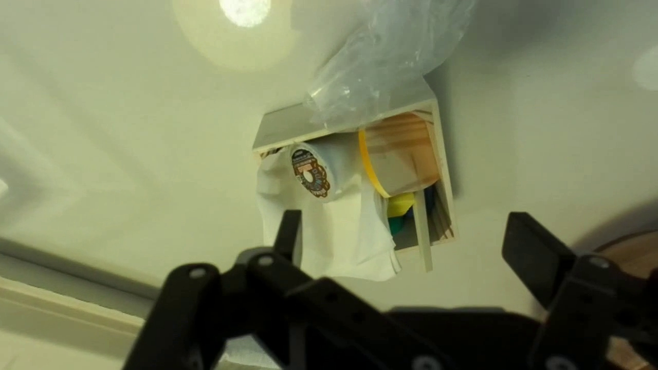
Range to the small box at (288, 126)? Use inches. 11.1 inches
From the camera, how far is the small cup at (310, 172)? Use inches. 10.7 inches
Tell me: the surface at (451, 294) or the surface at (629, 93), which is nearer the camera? The surface at (629, 93)
